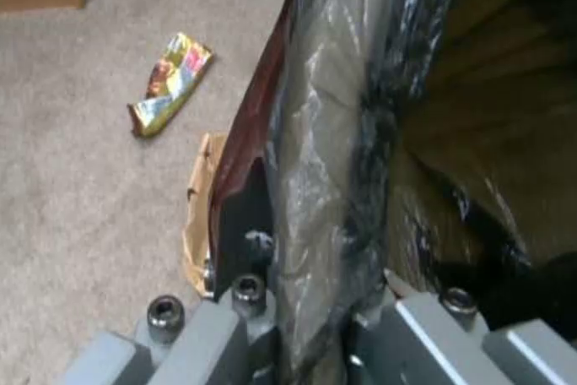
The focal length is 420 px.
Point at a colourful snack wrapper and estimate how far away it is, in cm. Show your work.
Pixel: (177, 73)
Endpoints: (136, 136), (197, 42)
Size in pixels = sqrt((197 - 136)^2 + (136 - 42)^2) = 112 px
Physical size: about 18.5 cm
Distance = focal length * physical size / size in pixels = 420 * 18.5 / 112 = 69.4 cm
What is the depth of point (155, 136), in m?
0.65
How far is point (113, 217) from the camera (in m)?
0.56
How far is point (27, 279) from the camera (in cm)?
51.8
